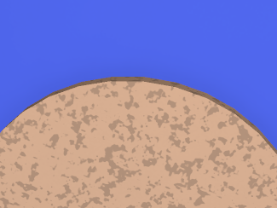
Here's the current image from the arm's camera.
Operator: Could you tell me how far apart the spot at pixel x=247, y=205 and the spot at pixel x=84, y=80 really are? (Unit: inches) A rough figure will do.
Robot: 2 inches
Operator: I want to know how far the spot at pixel x=244, y=111 is from the camera. (Unit: inches) A rough figure will do.
Robot: 6 inches
Operator: Please report the distance between the lens and the spot at pixel x=142, y=73. (Unit: inches) A rough figure will do.
Robot: 6 inches
Operator: Depth of the spot at pixel x=84, y=80 from the viewer? (Unit: inches) A rough figure will do.
Robot: 6 inches
Operator: What's the depth of the spot at pixel x=207, y=50 in this frame? (Unit: inches) A rough figure will do.
Robot: 6 inches
